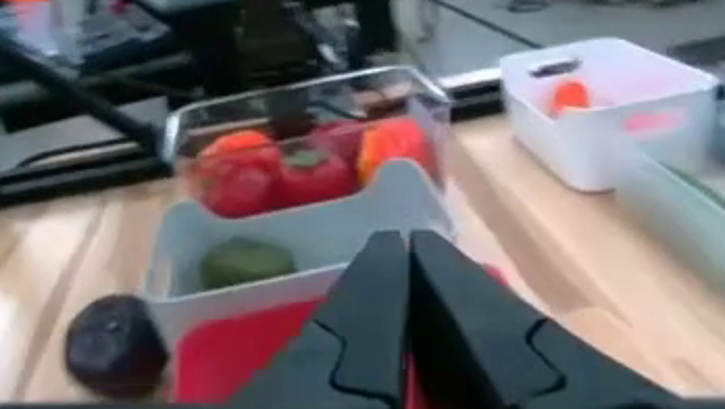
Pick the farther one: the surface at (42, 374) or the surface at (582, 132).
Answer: the surface at (582, 132)
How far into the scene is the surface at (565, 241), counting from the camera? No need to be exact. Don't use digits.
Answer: five hundred twenty-five millimetres
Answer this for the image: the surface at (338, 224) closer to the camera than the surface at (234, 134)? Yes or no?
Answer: yes
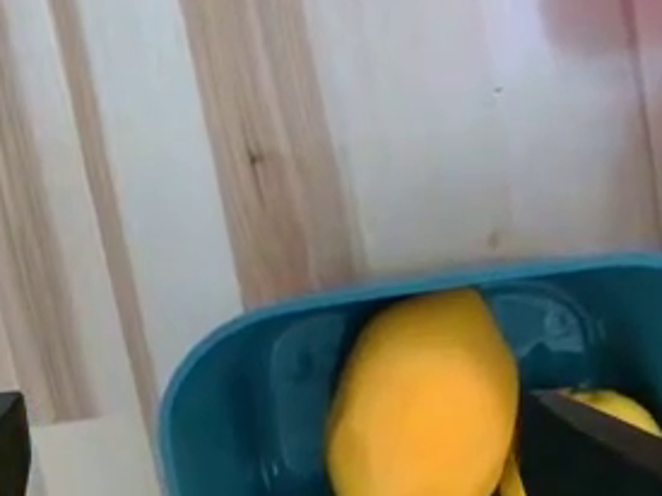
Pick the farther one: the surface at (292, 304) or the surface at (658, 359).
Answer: the surface at (658, 359)
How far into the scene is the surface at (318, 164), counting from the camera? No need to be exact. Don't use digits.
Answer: two hundred fifty-eight millimetres
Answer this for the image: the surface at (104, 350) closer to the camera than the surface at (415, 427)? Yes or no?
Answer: no
